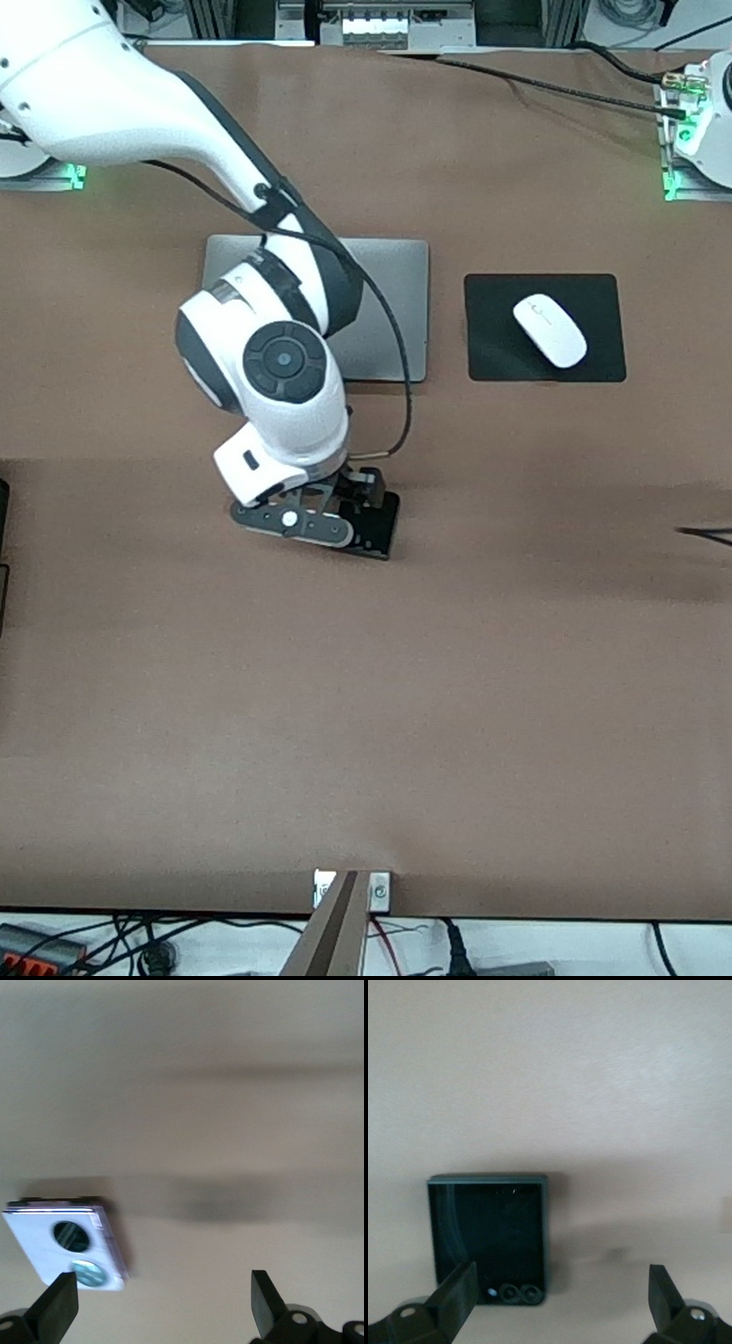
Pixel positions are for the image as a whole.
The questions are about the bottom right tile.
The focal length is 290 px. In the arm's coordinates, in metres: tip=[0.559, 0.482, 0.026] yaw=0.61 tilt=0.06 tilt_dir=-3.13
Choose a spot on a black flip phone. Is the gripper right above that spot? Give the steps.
Black flip phone: at (488, 1239)
Going straight down, the gripper lands at: (570, 1249)
Offset right in the image ≈ -0.047 m
Offset up in the image ≈ 0.013 m
Image right, in the arm's axes = (cos(yaw), sin(yaw)) = (cos(0.61), sin(0.61)) = (0.820, 0.573)
Image up, in the arm's axes = (-sin(yaw), cos(yaw)) = (-0.573, 0.820)
Move = offset right × image right + offset up × image up = -0.047 × (0.820, 0.573) + 0.013 × (-0.573, 0.820) = (-0.046, -0.016) m
New position = tip + move = (0.559, 0.482) + (-0.046, -0.016) = (0.513, 0.466) m
Length of the move = √((-0.046)² + (-0.016)²) = 0.049 m
Lined up (within 0.02 m)? 0.049 ≥ 0.02, so no
